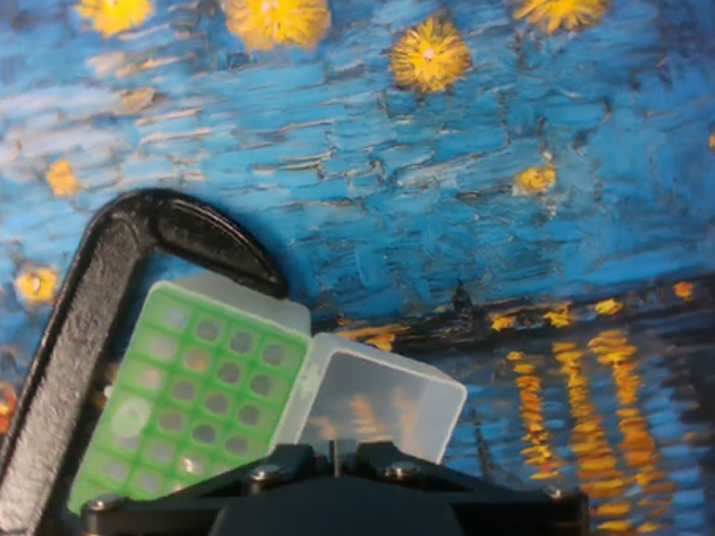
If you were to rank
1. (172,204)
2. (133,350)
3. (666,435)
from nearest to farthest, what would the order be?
(133,350), (172,204), (666,435)

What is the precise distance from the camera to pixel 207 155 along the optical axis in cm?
47.7

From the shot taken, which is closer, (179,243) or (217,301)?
(217,301)

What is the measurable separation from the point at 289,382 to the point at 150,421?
0.236ft

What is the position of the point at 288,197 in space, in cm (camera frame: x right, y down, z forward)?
(-4.7, -4.8, 48.1)

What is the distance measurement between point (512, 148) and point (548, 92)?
4.5cm

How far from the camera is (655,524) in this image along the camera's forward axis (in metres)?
0.51

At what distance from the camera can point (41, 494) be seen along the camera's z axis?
1.587 ft

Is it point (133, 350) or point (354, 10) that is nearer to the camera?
point (133, 350)

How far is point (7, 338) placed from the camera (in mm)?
482

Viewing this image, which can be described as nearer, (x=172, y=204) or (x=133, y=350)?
(x=133, y=350)

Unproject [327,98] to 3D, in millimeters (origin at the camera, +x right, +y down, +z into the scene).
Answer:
(-20, -114, 476)

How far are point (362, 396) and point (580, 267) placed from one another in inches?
6.84

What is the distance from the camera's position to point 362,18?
47.3 cm

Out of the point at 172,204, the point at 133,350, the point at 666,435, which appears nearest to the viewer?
the point at 133,350

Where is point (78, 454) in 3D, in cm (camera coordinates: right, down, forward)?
(-19.1, 12.8, 48.9)

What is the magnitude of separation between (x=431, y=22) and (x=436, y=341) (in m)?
0.21

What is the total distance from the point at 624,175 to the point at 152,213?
1.045ft

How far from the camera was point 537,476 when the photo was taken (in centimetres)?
50.4

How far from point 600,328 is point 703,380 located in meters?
0.08

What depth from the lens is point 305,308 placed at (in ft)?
1.58

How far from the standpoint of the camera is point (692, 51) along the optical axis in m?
0.48

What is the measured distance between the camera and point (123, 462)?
1.178ft
